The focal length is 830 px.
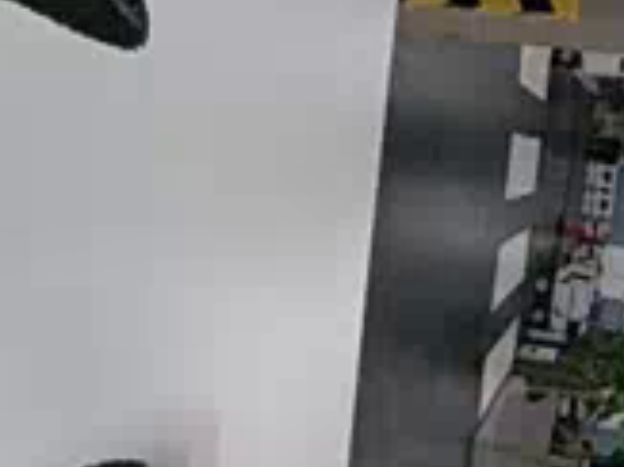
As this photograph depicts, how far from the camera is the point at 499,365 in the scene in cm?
752.3

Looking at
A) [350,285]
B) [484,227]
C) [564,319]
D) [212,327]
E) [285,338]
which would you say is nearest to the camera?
[212,327]

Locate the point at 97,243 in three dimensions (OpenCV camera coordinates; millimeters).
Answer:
(-78, 4, 333)

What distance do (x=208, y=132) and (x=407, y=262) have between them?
12.620ft

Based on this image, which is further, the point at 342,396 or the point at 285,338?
the point at 342,396

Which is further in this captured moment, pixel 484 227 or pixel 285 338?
pixel 484 227

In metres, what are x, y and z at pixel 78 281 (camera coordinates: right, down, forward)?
(-0.083, 0.018, 0.326)

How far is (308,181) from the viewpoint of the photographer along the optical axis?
50.4 cm

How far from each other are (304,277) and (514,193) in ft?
22.28

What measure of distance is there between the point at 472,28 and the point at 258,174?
7.189ft

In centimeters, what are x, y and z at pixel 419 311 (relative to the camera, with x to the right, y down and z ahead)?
(59.7, 43.2, 454.0)

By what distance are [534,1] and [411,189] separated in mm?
2149

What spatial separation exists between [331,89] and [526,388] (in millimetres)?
8531

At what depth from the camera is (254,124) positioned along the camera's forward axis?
435 mm

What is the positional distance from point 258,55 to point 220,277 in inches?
4.41

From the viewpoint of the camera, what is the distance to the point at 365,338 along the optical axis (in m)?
3.73

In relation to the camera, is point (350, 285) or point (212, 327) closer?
point (212, 327)

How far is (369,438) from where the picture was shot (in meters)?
3.94

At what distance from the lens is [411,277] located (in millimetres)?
4342

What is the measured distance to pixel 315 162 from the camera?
51.2 centimetres

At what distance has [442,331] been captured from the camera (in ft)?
16.80

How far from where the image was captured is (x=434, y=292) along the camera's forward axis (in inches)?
191.53

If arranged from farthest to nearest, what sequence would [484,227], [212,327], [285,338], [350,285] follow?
[484,227] → [350,285] → [285,338] → [212,327]
